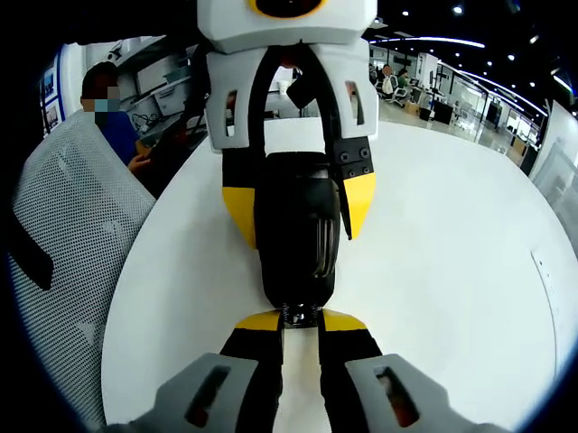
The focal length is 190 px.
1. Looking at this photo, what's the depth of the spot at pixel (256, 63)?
Roughly 7.3 centimetres.
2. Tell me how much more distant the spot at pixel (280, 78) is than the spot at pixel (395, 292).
Roughly 71.3 centimetres.
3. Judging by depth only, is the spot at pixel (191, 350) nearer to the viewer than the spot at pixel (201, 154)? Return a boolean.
True
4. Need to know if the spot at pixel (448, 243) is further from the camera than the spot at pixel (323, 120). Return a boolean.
True
